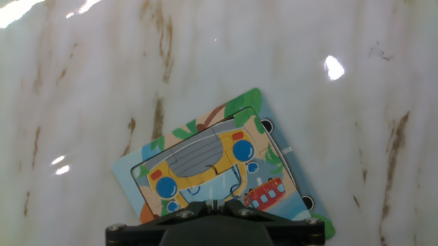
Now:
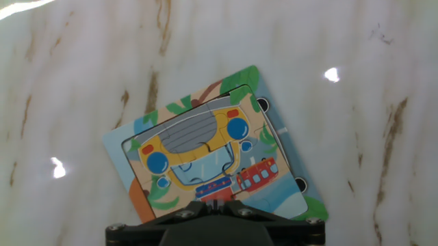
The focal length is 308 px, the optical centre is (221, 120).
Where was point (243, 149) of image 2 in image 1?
[250, 170]
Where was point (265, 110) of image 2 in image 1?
[269, 131]
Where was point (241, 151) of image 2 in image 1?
[247, 172]
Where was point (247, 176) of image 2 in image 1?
[255, 197]
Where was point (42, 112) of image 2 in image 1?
[51, 143]
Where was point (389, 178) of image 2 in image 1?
[394, 191]
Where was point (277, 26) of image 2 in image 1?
[277, 48]
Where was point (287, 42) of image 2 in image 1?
[287, 63]
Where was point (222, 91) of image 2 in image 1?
[226, 114]
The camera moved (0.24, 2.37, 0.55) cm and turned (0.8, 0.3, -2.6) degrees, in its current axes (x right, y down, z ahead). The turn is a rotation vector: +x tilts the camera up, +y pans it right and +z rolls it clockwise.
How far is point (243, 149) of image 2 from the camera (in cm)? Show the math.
In image 1: (250, 170)
Lens distortion: small
Corrected for the turn = (250, 170) rotated by (-0.8, -0.3, 2.6) degrees = (246, 176)
Parallax in y = 176 − 149 = 27 px
Pixels from centre = 176 − 120 = 56 px
Depth = (focal length × move down − pixels from centre × move ahead) ÷ parallax = (308 × 2.37 − 56 × 0.55) ÷ 27 = (729.96 − 30.8) ÷ 27 = 699.16 ÷ 27 = 25.9 cm
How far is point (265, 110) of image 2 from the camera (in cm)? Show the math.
In image 1: (269, 131)
Lens distortion: small
Corrected for the turn = (269, 131) rotated by (-0.8, -0.3, 2.6) degrees = (267, 137)
Parallax in y = 137 − 110 = 27 px
Pixels from centre = 137 − 120 = 17 px
Depth = (focal length × move down − pixels from centre × move ahead) ÷ parallax = (308 × 2.37 − 17 × 0.55) ÷ 27 = (729.96 − 9.35) ÷ 27 = 720.61 ÷ 27 = 26.7 cm
